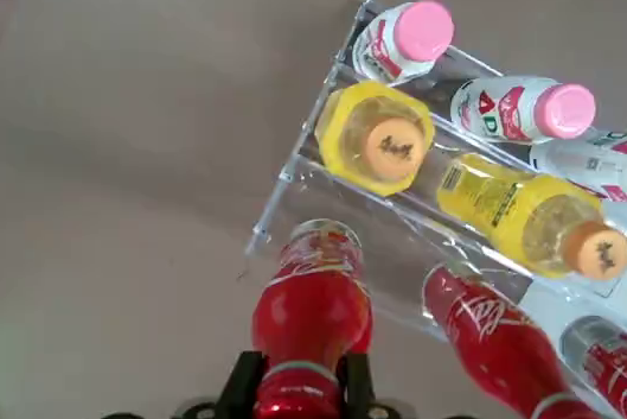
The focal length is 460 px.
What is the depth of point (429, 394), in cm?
60.4
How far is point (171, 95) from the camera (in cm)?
50.2
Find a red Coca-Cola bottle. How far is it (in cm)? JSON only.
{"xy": [503, 350], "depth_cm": 25.0}
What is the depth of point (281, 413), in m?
0.118
